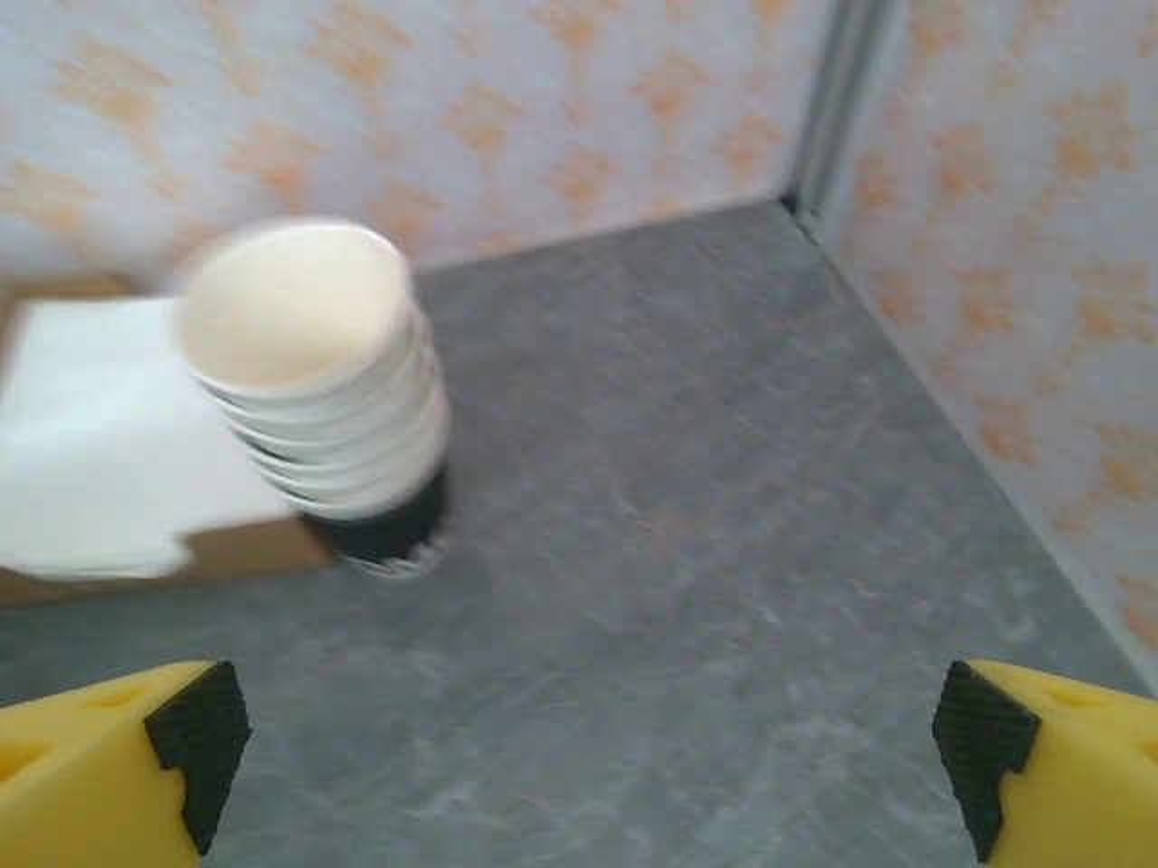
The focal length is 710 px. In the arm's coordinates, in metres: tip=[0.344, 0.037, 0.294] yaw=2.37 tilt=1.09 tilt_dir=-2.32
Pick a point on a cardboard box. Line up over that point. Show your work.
Cardboard box: pixel (272, 547)
Spot straight below the gripper: below the image
Error right in the image: about -0.180 m
Error up in the image: about 0.146 m
Image right, in the arm's axes = (cos(yaw), sin(yaw)) = (cos(2.37), sin(2.37)) = (-0.717, 0.697)
Image up, in the arm's axes = (-sin(yaw), cos(yaw)) = (-0.697, -0.717)
Move = error right * image right + error up * image up = -0.180 * (-0.717, 0.697) + 0.146 * (-0.697, -0.717) = (0.027, -0.230) m
Goal = tip + move = (0.344, 0.037) + (0.027, -0.230) = (0.371, -0.193) m
Length of the move = sqrt(0.027^2 + (-0.230)^2) = 0.232 m
Already lined up (within 0.02 m)? 0.232 >= 0.02, so no
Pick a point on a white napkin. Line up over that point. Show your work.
White napkin: pixel (122, 462)
Spot straight below the gripper: below the image
Error right in the image: about -0.270 m
Error up in the image: about 0.192 m
Image right, in the arm's axes = (cos(yaw), sin(yaw)) = (cos(2.37), sin(2.37)) = (-0.717, 0.697)
Image up, in the arm's axes = (-sin(yaw), cos(yaw)) = (-0.697, -0.717)
Move = error right * image right + error up * image up = -0.270 * (-0.717, 0.697) + 0.192 * (-0.697, -0.717) = (0.060, -0.326) m
Goal = tip + move = (0.344, 0.037) + (0.060, -0.326) = (0.404, -0.289) m
Length of the move = sqrt(0.060^2 + (-0.326)^2) = 0.331 m
Already lined up (within 0.02 m)? 0.331 >= 0.02, so no
